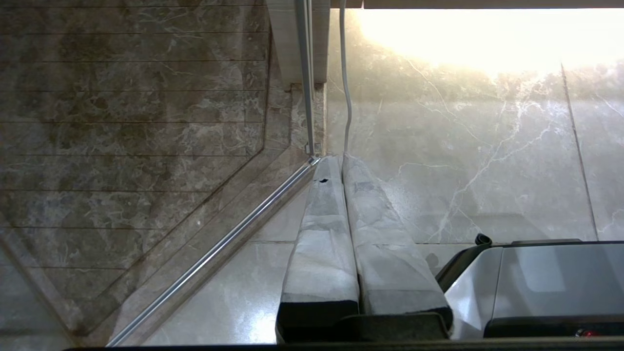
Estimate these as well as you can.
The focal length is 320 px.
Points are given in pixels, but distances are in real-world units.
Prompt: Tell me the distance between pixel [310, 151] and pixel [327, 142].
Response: Around 6.8 cm, point to point.

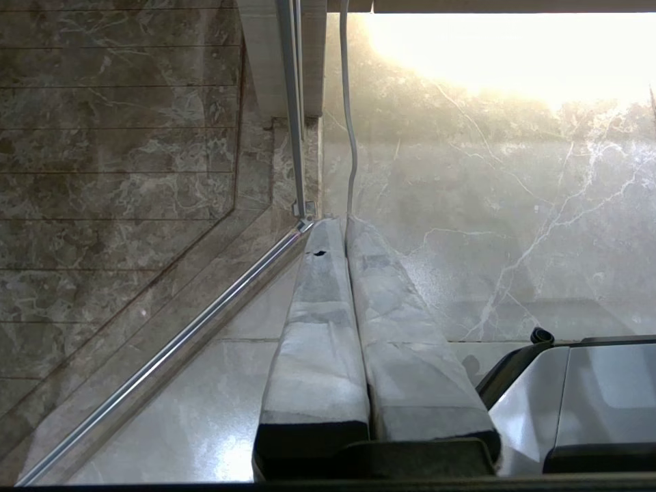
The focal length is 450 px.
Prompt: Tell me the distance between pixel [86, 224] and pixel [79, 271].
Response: Around 7.6 cm, point to point.

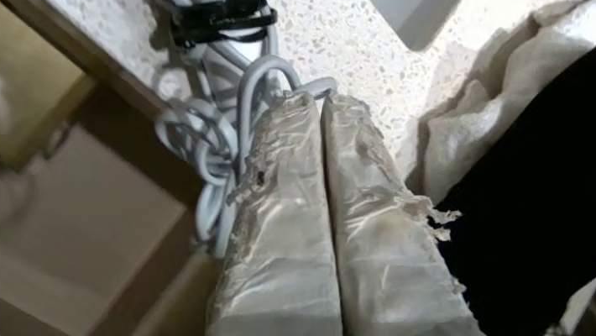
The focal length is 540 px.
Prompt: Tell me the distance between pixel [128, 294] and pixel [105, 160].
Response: Around 21.5 cm, point to point.

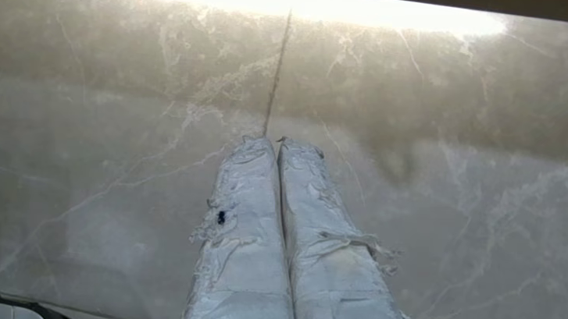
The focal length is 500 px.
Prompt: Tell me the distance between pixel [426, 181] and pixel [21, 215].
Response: Around 57.4 cm, point to point.

